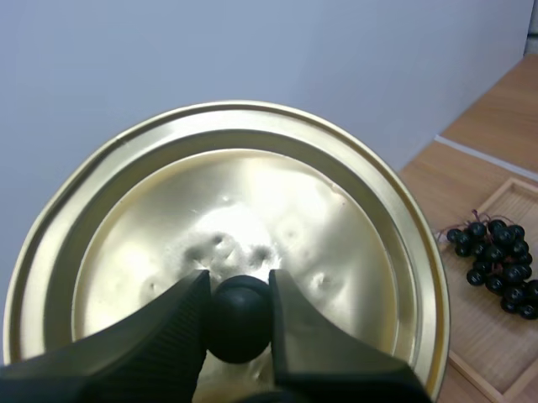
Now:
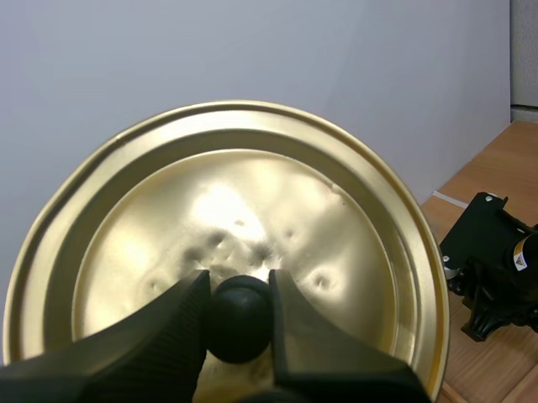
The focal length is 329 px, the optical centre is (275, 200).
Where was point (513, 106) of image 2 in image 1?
[529, 36]
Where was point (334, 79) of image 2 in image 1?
out of view
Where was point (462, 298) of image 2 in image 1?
[472, 258]
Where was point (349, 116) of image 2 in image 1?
[354, 33]
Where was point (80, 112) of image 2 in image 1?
out of view
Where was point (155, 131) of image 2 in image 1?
moved
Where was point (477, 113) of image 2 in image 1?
[493, 42]
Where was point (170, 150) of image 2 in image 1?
moved
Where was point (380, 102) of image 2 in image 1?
[392, 17]
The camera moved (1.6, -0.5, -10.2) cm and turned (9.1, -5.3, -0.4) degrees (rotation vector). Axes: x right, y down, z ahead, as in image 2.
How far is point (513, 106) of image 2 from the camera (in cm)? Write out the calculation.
In image 1: (529, 36)
Lens distortion: small
Corrected for the turn = (529, 36) rotated by (-9.1, 5.3, 0.4) degrees = (563, 89)
Disparity in x = 563 − 513 = 50 px
Pixels from centre = 563 − 275 = 288 px
Depth = (focal length × move right − pixels from centre × move ahead) ÷ disparity = (329 × 1.6 − 288 × (-10.2)) ÷ 50 = (526.4 − (-2937.6)) ÷ 50 = 3464 ÷ 50 = 69.3 cm
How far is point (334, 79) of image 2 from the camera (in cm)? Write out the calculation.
In image 1: out of view, so can't triangulate
Depth by eye ≈ 45.2 cm
